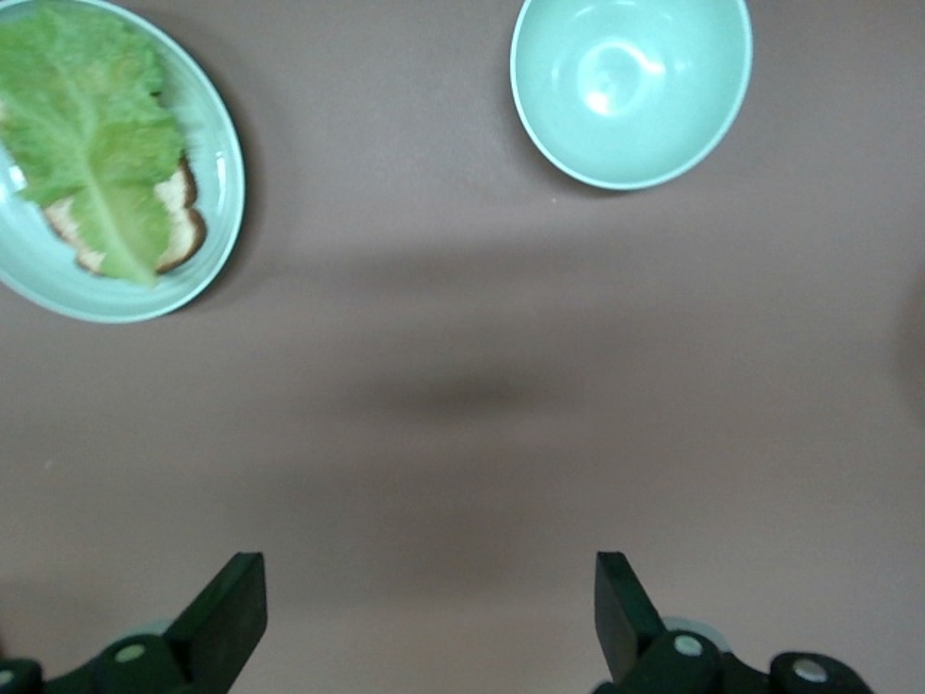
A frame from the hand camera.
how far to the plate at (39, 268) from the fingertips
Give it in meters. Digits only.
0.380

Does pointing the jaws straight at the mint green bowl at (630, 87) require an upward or a downward shift in the gripper camera image?
up

For alignment with the mint green bowl at (630, 87), is a rightward move of the end effector required?
yes

